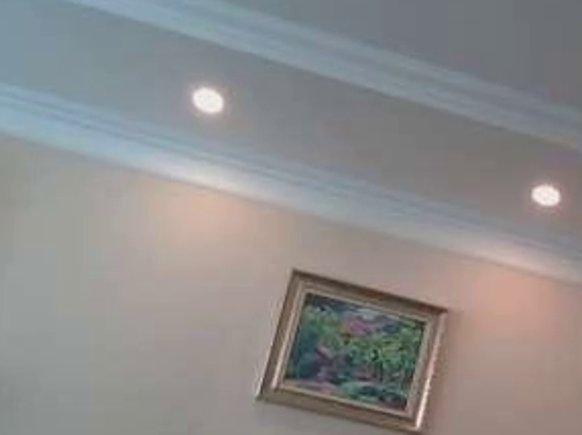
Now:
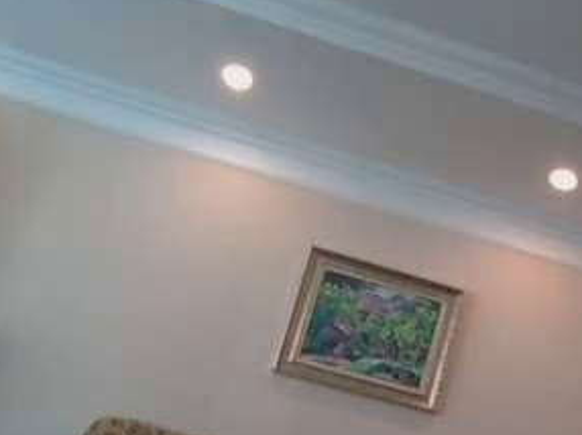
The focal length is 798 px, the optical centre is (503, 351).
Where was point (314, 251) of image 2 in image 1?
[294, 274]
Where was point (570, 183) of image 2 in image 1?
[554, 199]
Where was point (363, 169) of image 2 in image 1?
[342, 187]
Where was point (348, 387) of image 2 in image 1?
[334, 412]
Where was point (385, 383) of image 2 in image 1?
[371, 406]
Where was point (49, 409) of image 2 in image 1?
out of view
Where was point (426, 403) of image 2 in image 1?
[412, 425]
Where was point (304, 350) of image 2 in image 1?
[287, 376]
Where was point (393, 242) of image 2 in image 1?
[375, 262]
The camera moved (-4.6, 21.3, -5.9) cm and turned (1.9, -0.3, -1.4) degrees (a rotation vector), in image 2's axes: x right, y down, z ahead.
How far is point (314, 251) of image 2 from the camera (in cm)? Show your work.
In image 1: (294, 274)
Lens distortion: small
Without the rotation = (294, 274) rotated by (-1.9, 0.3, 1.4) degrees = (301, 296)
Disparity in y = 296 − 251 = 45 px
Pixels from centre = 296 − 351 = -55 px
Depth = (focal length × move down − pixels from centre × move ahead) / disparity = (798 × 21.3 − (-55) × (-5.9)) / 45 = (16997.4 − 324.5) / 45 = 16672.9 / 45 = 370.5 cm
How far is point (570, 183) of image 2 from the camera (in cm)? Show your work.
In image 1: (554, 199)
Lens distortion: small
Without the rotation = (554, 199) rotated by (-1.9, 0.3, 1.4) degrees = (561, 228)
Disparity in y = 228 − 183 = 45 px
Pixels from centre = 228 − 351 = -123 px
Depth = (focal length × move down − pixels from centre × move ahead) / disparity = (798 × 21.3 − (-123) × (-5.9)) / 45 = (16997.4 − 725.7) / 45 = 16271.7 / 45 = 361.6 cm
